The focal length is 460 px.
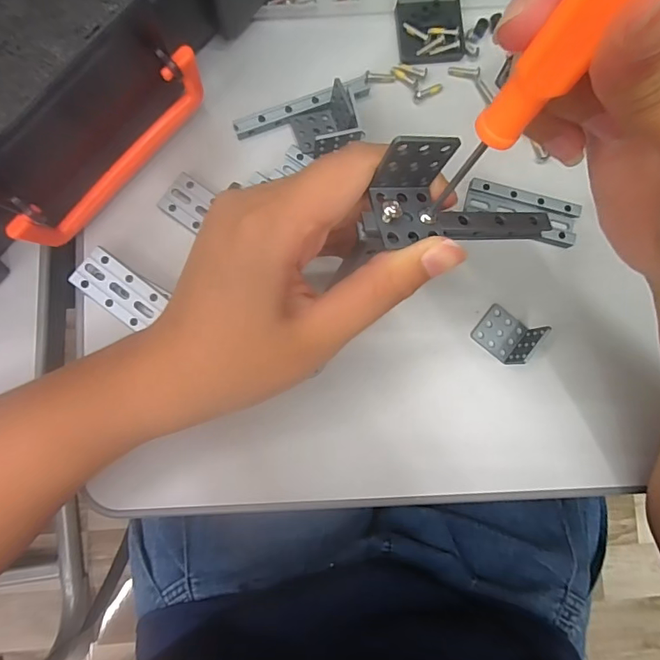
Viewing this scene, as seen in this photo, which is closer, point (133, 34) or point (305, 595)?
point (133, 34)

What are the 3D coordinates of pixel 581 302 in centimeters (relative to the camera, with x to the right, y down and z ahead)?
(14.3, -1.5, 26.2)

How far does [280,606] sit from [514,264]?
26.9 cm

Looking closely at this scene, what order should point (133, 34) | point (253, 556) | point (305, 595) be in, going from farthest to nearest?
1. point (253, 556)
2. point (305, 595)
3. point (133, 34)

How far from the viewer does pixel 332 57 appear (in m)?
0.265

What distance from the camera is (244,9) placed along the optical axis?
0.246m

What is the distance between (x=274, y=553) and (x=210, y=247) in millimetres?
319

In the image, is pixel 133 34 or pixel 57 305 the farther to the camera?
pixel 57 305

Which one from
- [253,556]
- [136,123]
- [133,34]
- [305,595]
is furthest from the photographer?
[253,556]

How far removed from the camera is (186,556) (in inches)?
15.42

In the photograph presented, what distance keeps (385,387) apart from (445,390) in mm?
35

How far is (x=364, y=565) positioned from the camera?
378 millimetres

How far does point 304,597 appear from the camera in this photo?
32.3 cm

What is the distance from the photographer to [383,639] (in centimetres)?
29.2

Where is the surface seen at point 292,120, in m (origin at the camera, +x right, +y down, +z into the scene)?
(-0.021, -0.118, 0.259)

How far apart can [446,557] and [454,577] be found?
16mm

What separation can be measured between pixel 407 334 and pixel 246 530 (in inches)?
9.60

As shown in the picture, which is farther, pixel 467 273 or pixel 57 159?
pixel 467 273

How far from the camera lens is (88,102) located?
0.709 ft

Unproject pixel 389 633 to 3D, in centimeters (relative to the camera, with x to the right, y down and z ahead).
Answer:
(3.8, 19.5, 29.6)

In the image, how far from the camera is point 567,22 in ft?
0.317

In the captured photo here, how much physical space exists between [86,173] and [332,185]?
155 millimetres

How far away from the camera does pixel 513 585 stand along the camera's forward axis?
386 mm
